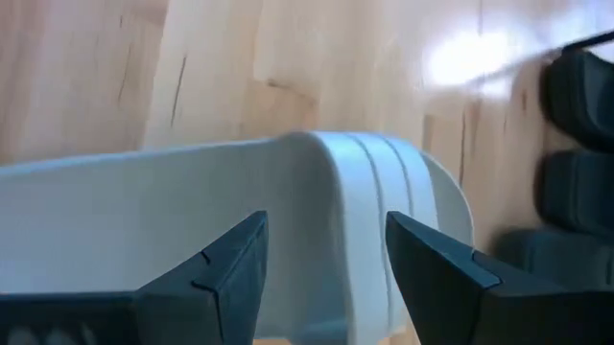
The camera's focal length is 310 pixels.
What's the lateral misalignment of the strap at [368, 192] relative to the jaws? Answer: Right by 1.5 cm
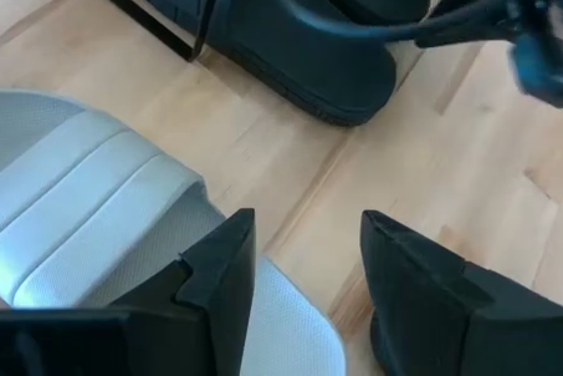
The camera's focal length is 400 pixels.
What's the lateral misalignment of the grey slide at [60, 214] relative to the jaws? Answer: Left by 10.7 cm
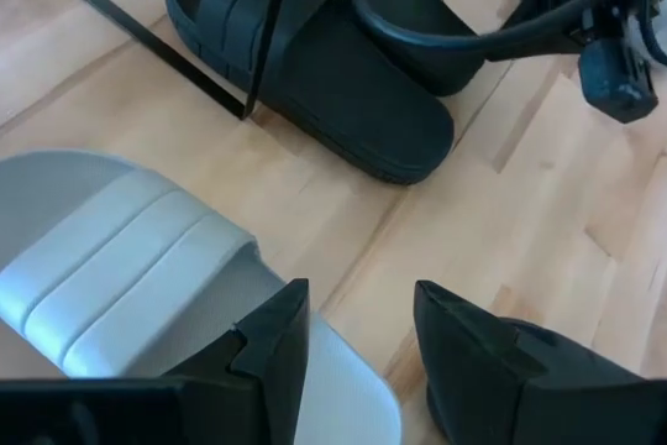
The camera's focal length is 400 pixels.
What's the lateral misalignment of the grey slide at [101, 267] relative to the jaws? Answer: Left by 11.0 cm
